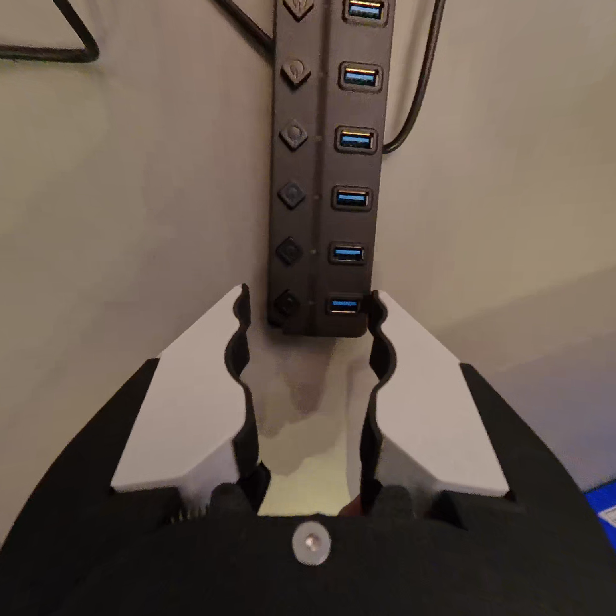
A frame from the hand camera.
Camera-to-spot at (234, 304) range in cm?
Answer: 11.7 centimetres.
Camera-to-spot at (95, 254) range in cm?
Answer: 15.0 centimetres.
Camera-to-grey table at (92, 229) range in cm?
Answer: 14.9 centimetres.
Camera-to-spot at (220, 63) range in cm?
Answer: 14.8 centimetres.
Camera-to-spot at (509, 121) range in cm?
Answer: 16.2 centimetres.
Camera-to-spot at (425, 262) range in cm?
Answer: 16.5 centimetres.
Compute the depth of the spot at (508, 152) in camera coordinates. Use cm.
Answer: 16.4 centimetres.
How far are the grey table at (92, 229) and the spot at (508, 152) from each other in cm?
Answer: 20.3 centimetres.
